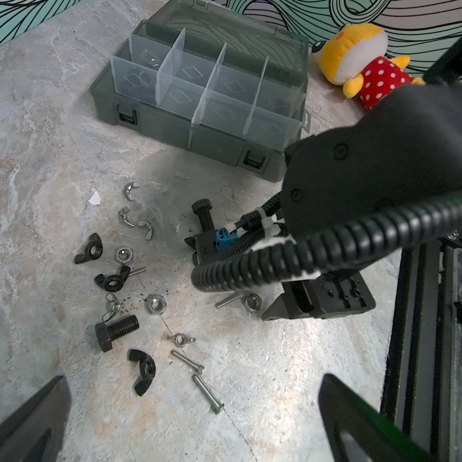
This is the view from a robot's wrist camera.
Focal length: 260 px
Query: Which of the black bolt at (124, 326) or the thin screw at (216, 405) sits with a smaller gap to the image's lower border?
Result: the thin screw
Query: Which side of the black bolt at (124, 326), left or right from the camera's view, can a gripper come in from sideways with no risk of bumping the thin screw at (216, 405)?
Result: left
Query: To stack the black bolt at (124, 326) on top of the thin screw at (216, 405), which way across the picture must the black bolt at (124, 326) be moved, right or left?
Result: right
